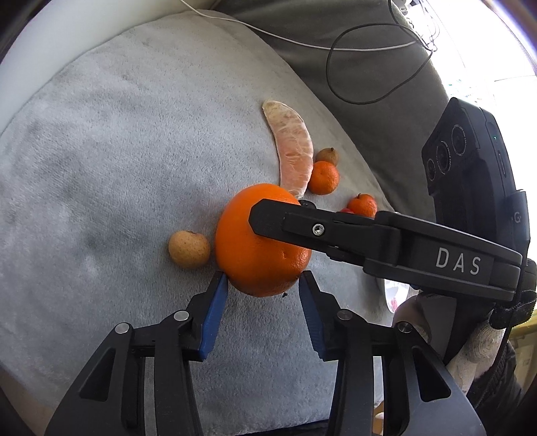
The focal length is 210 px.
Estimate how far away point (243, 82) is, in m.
0.182
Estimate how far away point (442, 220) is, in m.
0.105
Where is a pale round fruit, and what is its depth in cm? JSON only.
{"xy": [190, 249], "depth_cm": 11.7}
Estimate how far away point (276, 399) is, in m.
0.157
